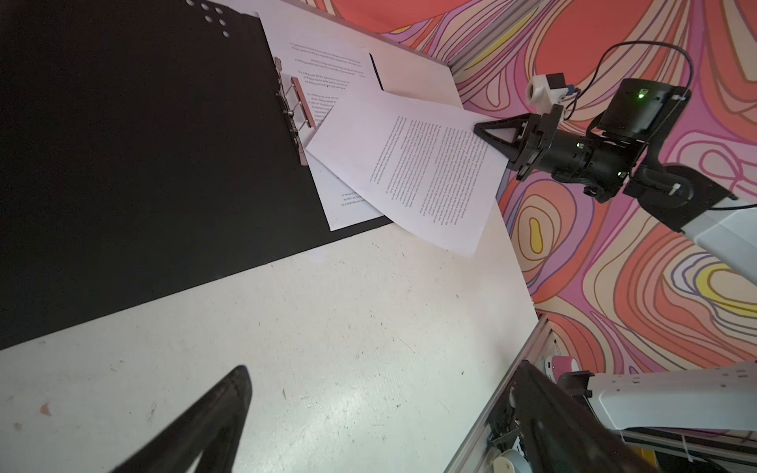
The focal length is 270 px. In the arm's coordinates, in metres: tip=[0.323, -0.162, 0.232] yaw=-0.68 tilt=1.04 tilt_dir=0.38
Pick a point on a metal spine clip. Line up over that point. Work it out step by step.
Metal spine clip: pixel (290, 109)
Where the gripper would land: (230, 362)
Offset right in the image ≈ 0.017 m
Offset up in the image ≈ 0.292 m
Image right, in the arm's axes = (cos(yaw), sin(yaw)) = (cos(-0.68), sin(-0.68)) = (0.778, -0.629)
Image up, in the arm's axes = (-sin(yaw), cos(yaw)) = (0.629, 0.778)
Move = offset right · image right + offset up · image up = 0.017 · (0.778, -0.629) + 0.292 · (0.629, 0.778) = (0.197, 0.216) m
Goal = tip + move = (0.323, -0.162) + (0.197, 0.216) = (0.520, 0.054) m
Length of the move = √(0.197² + 0.216²) = 0.292 m
Already lined up (within 0.02 m)? 0.292 ≥ 0.02, so no
